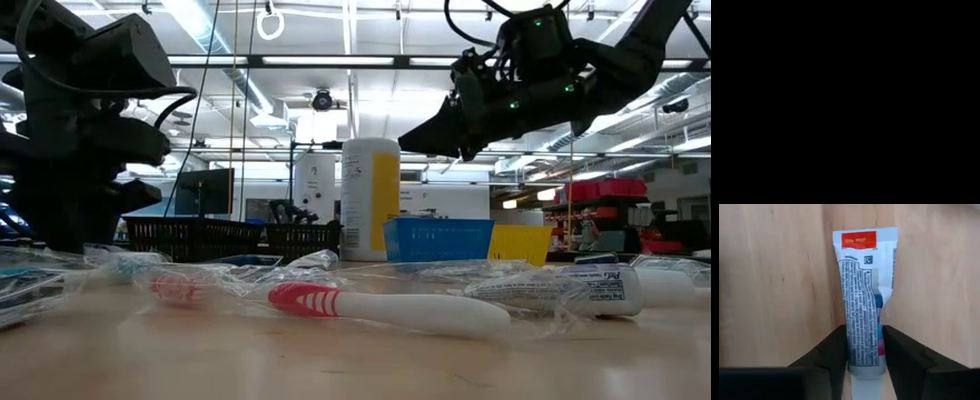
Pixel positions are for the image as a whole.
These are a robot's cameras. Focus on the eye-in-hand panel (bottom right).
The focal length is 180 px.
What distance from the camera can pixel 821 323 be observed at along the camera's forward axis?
11.0 centimetres

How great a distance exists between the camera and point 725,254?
0.345ft

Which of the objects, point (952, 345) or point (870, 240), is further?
point (952, 345)

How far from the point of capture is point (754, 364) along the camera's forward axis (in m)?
0.106

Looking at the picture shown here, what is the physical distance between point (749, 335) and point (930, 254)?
127mm

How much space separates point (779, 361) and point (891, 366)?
0.220 ft

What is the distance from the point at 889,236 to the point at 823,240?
42mm

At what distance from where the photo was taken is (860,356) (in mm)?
90

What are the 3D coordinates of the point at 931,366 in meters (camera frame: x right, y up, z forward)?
(0.027, -0.021, 0.059)

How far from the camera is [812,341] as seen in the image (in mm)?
110

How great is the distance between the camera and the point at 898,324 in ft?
0.378

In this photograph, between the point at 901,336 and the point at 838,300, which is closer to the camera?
the point at 901,336

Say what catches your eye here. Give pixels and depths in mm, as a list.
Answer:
- small tube (862,302): 91 mm

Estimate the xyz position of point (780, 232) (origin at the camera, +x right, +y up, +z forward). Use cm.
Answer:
(-4.3, 4.3, 10.8)

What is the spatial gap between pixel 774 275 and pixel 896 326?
8.4cm

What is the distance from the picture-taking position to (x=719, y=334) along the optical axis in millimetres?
104

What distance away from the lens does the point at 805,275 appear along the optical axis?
4.31 inches
